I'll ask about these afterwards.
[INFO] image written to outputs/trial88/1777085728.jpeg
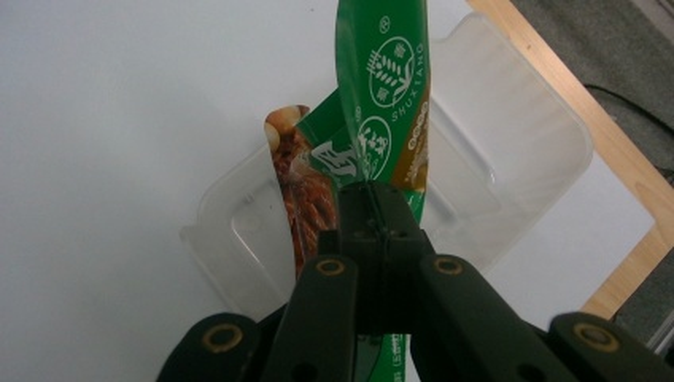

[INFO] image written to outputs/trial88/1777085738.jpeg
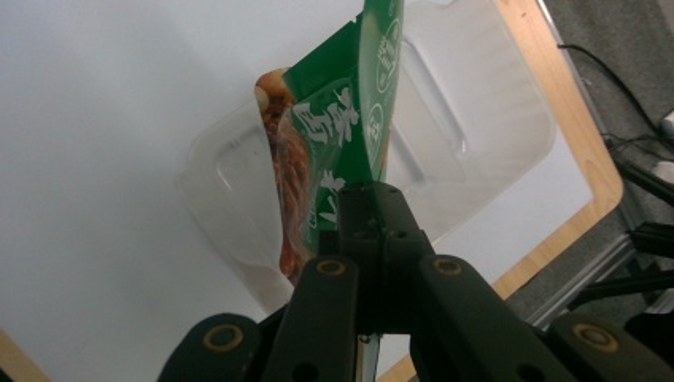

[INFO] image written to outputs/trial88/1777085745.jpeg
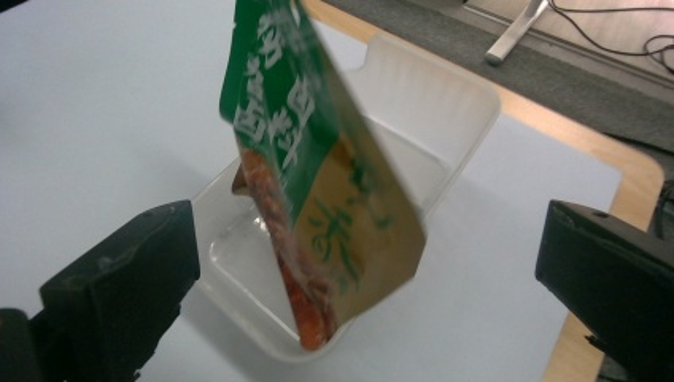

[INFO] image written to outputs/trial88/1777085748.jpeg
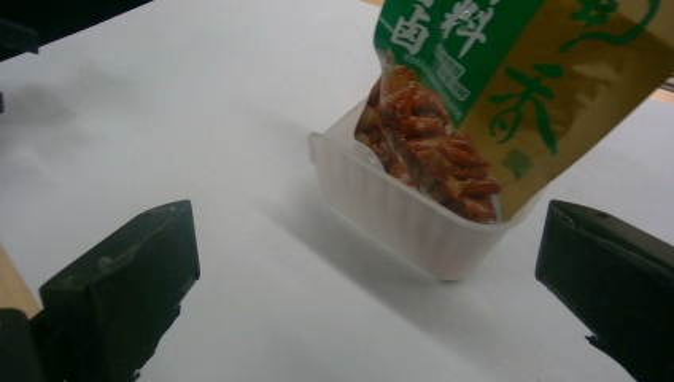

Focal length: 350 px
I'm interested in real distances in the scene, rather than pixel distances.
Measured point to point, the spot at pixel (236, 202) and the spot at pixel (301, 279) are 9.1 centimeters apart.
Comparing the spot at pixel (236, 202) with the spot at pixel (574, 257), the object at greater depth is the spot at pixel (236, 202).
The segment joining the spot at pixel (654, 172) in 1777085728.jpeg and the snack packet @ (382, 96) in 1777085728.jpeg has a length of 39.4 centimeters.
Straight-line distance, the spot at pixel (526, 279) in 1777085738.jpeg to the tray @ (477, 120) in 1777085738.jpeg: 18.4 centimeters.
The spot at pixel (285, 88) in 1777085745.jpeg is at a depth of 15.6 centimeters.
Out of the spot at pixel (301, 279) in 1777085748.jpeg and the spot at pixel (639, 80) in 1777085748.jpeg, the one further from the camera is the spot at pixel (301, 279) in 1777085748.jpeg.
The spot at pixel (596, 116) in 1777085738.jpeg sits 113.2 centimeters from the camera.
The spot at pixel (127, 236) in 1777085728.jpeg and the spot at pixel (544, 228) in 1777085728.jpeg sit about 35.0 centimeters from each other.
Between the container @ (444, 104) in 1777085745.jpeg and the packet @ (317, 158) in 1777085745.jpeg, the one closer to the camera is the packet.
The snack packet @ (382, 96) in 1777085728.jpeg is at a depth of 12.0 centimeters.
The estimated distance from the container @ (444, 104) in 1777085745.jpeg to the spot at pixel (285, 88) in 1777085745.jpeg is 18.9 centimeters.
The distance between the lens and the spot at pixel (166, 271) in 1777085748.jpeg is 7.2 centimeters.
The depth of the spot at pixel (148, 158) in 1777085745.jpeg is 33.3 centimeters.
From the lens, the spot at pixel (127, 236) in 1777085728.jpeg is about 26.2 centimeters away.
